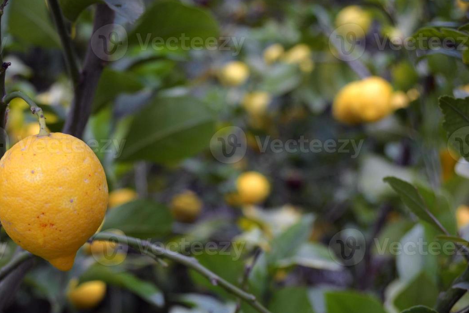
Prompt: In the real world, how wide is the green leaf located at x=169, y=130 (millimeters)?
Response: 63 millimeters

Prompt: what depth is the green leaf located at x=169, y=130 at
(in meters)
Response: 0.689 meters

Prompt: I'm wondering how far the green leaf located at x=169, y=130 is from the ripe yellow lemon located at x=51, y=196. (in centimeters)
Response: 27.2 centimeters

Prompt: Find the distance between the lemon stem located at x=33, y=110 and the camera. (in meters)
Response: 0.438 meters

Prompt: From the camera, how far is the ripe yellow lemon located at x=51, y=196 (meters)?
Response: 0.433 meters

